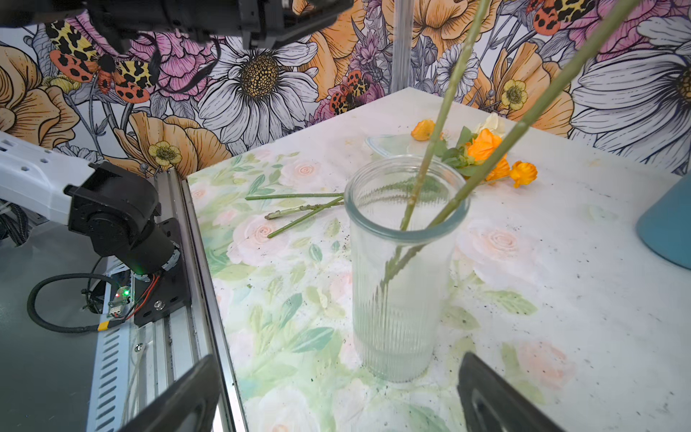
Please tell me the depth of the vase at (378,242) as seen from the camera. 12.6 centimeters
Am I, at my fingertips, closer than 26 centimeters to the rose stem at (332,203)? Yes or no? No
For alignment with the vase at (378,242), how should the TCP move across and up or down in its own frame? Right by 2.2 centimeters, then up by 2.5 centimeters
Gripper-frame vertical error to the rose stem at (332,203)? Down by 7.0 centimeters
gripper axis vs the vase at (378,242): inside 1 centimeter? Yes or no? No
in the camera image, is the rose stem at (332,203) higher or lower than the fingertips Higher
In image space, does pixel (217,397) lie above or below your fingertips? Below
